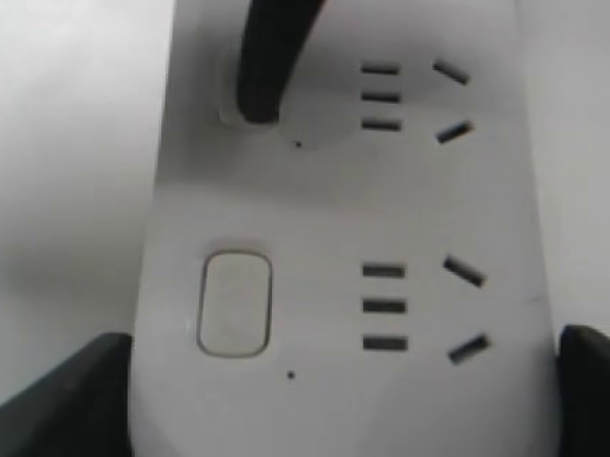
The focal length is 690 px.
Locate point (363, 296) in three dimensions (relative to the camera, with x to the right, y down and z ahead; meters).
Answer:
(0.010, 0.011, 0.112)

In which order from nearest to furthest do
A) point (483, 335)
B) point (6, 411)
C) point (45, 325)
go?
point (6, 411) → point (483, 335) → point (45, 325)

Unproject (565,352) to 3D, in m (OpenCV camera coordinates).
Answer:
(0.043, 0.020, 0.113)

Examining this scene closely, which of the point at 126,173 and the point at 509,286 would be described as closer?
the point at 509,286

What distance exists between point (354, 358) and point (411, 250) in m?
0.021

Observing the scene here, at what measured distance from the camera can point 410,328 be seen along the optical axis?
0.363 ft

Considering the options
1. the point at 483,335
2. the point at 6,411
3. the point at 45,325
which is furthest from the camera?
the point at 45,325

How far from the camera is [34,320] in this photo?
0.137 meters

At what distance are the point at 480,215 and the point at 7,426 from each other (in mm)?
79

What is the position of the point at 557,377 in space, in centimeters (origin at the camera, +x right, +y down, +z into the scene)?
(4.2, 2.5, 11.2)

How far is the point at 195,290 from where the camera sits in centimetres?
11.0

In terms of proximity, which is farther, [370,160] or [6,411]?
[370,160]

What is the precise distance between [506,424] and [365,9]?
0.264ft

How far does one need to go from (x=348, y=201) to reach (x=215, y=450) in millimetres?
45

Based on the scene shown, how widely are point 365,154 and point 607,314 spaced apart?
66 millimetres

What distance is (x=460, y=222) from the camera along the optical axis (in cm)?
11.9

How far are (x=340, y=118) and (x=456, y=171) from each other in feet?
0.076

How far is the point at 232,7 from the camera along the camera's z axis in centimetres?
13.2

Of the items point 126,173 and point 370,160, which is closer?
point 370,160

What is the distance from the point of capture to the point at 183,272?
0.112 metres

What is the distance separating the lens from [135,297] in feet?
0.459

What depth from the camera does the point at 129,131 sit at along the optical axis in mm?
154

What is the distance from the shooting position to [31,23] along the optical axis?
0.163 m
